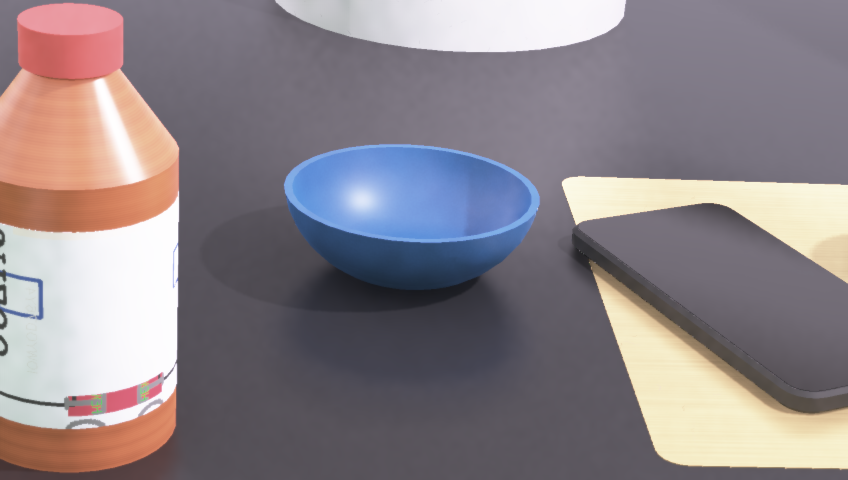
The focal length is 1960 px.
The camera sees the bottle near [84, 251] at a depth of 562 mm.
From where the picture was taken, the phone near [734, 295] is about 716 mm away.
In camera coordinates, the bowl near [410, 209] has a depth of 769 mm.
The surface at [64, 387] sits 578 mm from the camera.
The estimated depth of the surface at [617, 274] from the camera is 738 mm.
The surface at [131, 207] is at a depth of 564 mm.
